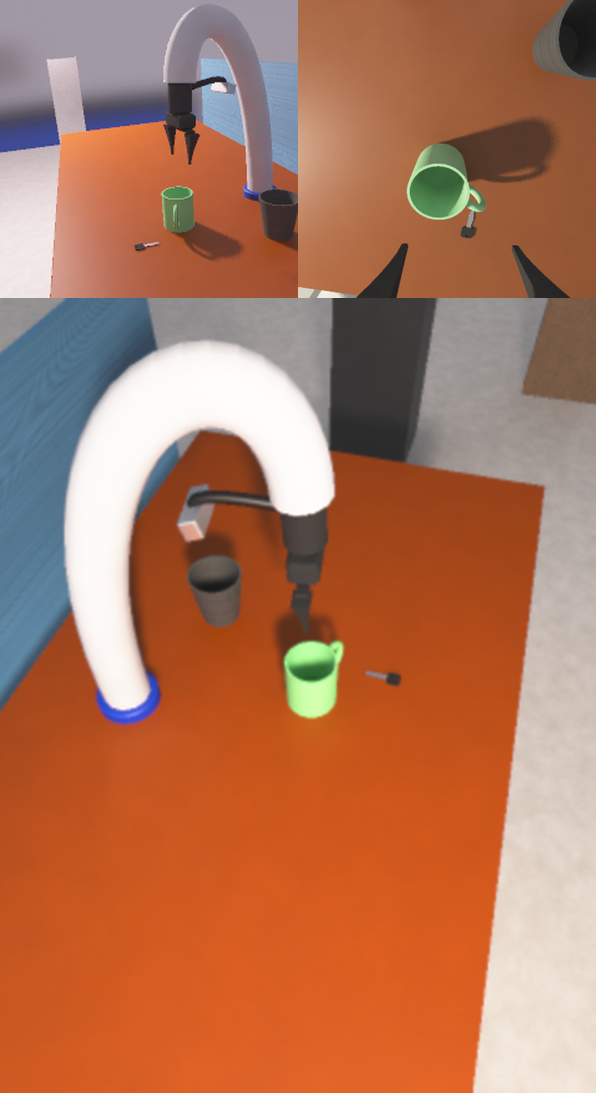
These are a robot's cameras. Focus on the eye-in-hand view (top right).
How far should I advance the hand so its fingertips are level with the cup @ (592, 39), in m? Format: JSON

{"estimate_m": 0.135}

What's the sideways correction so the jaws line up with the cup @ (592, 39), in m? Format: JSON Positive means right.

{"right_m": 0.158}

